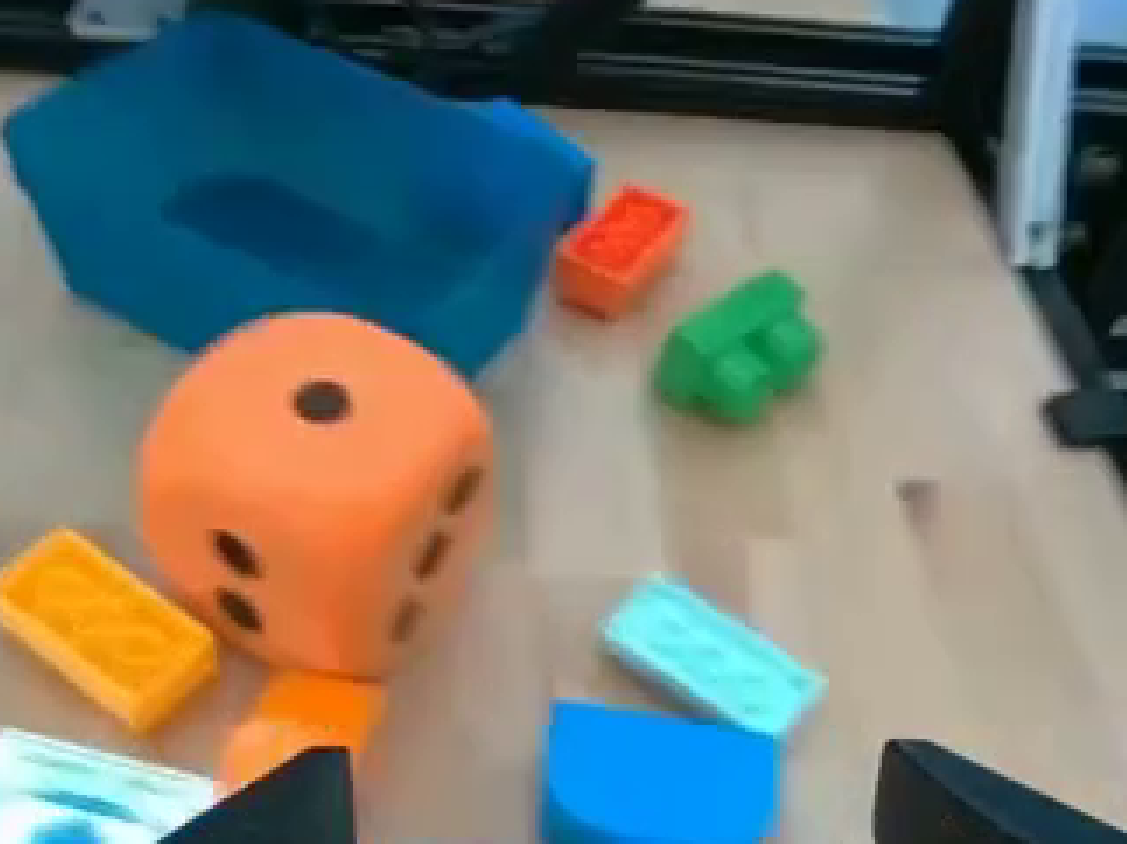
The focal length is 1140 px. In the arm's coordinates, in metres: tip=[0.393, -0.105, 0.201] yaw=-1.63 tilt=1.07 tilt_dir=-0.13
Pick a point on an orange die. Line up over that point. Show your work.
Orange die: at (313, 495)
Going straight down, the gripper lands: below the image
Gap right in the image ≈ -0.044 m
Gap up in the image ≈ 0.153 m
Image right, in the arm's axes = (cos(yaw), sin(yaw)) = (cos(-1.63), sin(-1.63)) = (-0.059, -0.998)
Image up, in the arm's axes = (-sin(yaw), cos(yaw)) = (0.998, -0.059)
Move = gap right · image right + gap up · image up = -0.044 · (-0.059, -0.998) + 0.153 · (0.998, -0.059) = (0.155, 0.035) m
Goal = tip + move = (0.393, -0.105) + (0.155, 0.035) = (0.548, -0.070) m
Distance to move = √(0.155² + 0.035²) = 0.159 m
Lined up before moving (within 0.02 m)? 0.159 ≥ 0.02, so no
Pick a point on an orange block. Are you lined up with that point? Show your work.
Orange block: at (103, 621)
Going straight down, the gripper lands: below the image
Gap right in the image ≈ -0.106 m
Gap up in the image ≈ 0.153 m
Image right, in the arm's axes = (cos(yaw), sin(yaw)) = (cos(-1.63), sin(-1.63)) = (-0.059, -0.998)
Image up, in the arm's axes = (-sin(yaw), cos(yaw)) = (0.998, -0.059)
Move = gap right · image right + gap up · image up = -0.106 · (-0.059, -0.998) + 0.153 · (0.998, -0.059) = (0.159, 0.097) m
Goal = tip + move = (0.393, -0.105) + (0.159, 0.097) = (0.552, -0.008) m
Distance to move = √(0.159² + 0.097²) = 0.186 m
Lined up (within 0.02 m)? 0.186 ≥ 0.02, so no
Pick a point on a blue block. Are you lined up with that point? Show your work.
Blue block: at (652, 800)
Going straight down, the gripper lands: below the image
Gap right in the image ≈ 0.052 m
Gap up in the image ≈ 0.097 m
Image right, in the arm's axes = (cos(yaw), sin(yaw)) = (cos(-1.63), sin(-1.63)) = (-0.059, -0.998)
Image up, in the arm's axes = (-sin(yaw), cos(yaw)) = (0.998, -0.059)
Move = gap right · image right + gap up · image up = 0.052 · (-0.059, -0.998) + 0.097 · (0.998, -0.059) = (0.094, -0.058) m
Goal = tip + move = (0.393, -0.105) + (0.094, -0.058) = (0.487, -0.163) m
Distance to move = √(0.094² + (-0.058)²) = 0.110 m
Lined up (within 0.02 m)? 0.110 ≥ 0.02, so no
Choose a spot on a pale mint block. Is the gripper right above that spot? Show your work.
Pale mint block: at (708, 656)
Going straight down, the gripper lands: below the image
Gap right in the image ≈ 0.079 m
Gap up in the image ≈ 0.160 m
Image right, in the arm's axes = (cos(yaw), sin(yaw)) = (cos(-1.63), sin(-1.63)) = (-0.059, -0.998)
Image up, in the arm's axes = (-sin(yaw), cos(yaw)) = (0.998, -0.059)
Move = gap right · image right + gap up · image up = 0.079 · (-0.059, -0.998) + 0.160 · (0.998, -0.059) = (0.155, -0.088) m
Goal = tip + move = (0.393, -0.105) + (0.155, -0.088) = (0.548, -0.193) m
Distance to move = √(0.155² + (-0.088)²) = 0.178 m
Lined up (within 0.02 m)? 0.178 ≥ 0.02, so no
